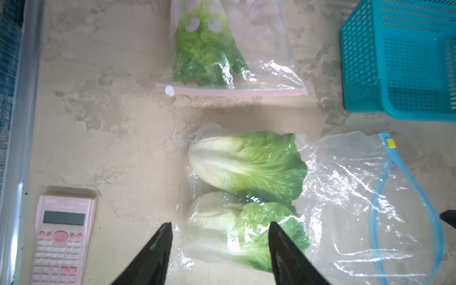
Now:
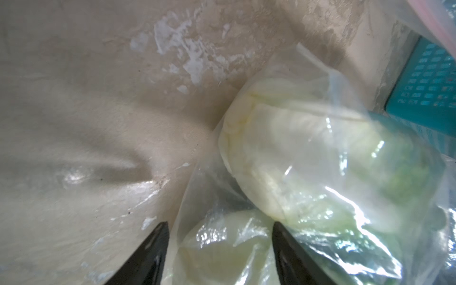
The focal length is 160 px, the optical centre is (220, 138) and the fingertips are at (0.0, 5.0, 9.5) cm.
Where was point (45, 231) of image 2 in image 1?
[146, 203]
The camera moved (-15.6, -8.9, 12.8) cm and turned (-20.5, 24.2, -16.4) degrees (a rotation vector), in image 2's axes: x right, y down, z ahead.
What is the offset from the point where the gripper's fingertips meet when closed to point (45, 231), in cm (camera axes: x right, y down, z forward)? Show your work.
Same point in image 1: (146, 203)
Lens distortion: small
Corrected for the turn = (146, 203) rotated by (20.5, -24.2, 16.4) degrees = (32, 113)
Disparity in y = 113 − 231 = -118 px
Pixels from centre = 113 − 138 = -25 px
Depth = (focal length × move down − pixels from centre × move ahead) / disparity = (160 × (-8.9) − (-25) × 12.8) / (-118) = (-1424 − (-320)) / (-118) = -1104 / (-118) = 9.4 cm
Right of the camera ≈ -10.4 cm
Down from the camera ≈ 5.1 cm
Offset = (right, down, depth) − fingertips = (-10.4, 5.1, 9.4) − (0.0, 5.0, 9.5) = (-10.4, 0.1, -0.1) cm
If I closed now, would that point be between the fingertips? no
